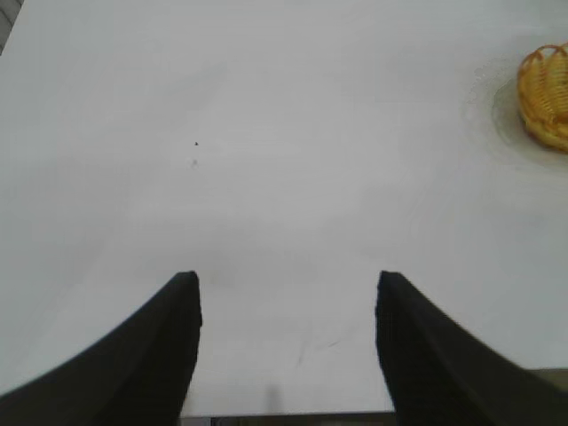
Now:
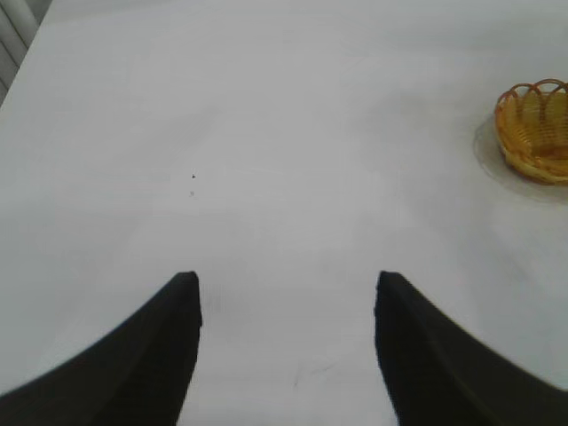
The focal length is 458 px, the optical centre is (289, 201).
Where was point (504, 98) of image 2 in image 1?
[528, 60]
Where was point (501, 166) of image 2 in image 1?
[520, 133]
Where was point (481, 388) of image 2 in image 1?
on the gripper
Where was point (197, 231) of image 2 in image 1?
[200, 200]
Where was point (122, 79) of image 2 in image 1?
[119, 35]
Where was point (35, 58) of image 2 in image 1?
[27, 10]
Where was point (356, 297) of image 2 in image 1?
[363, 271]
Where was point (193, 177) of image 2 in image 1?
[197, 144]
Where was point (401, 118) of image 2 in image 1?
[416, 80]
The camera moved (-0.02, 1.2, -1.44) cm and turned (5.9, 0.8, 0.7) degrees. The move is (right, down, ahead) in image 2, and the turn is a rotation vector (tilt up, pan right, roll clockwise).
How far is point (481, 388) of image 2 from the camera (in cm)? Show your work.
Same point in image 1: it moves with the camera, so can't triangulate
Depth ≈ 7.1 cm
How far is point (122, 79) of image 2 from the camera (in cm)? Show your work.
Same point in image 1: (119, 35)
Lens distortion: small
With the camera's turn undone = (119, 35) rotated by (-5.9, -0.8, -0.7) degrees = (115, 88)
Disparity in y = 88 - 79 = 9 px, too small to triangulate
Depth ≈ 44.8 cm
